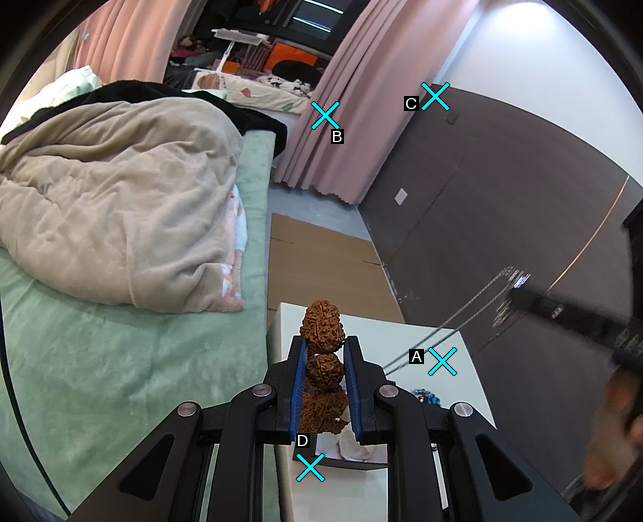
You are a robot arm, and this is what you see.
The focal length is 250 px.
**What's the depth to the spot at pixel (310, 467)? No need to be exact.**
0.23 m

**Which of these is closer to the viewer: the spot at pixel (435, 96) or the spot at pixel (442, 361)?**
the spot at pixel (442, 361)

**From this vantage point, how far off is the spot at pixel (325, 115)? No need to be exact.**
1.27 m

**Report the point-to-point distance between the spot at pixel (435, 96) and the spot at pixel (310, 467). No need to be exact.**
1.88 m

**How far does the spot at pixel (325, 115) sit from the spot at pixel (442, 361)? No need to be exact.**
1.44 m

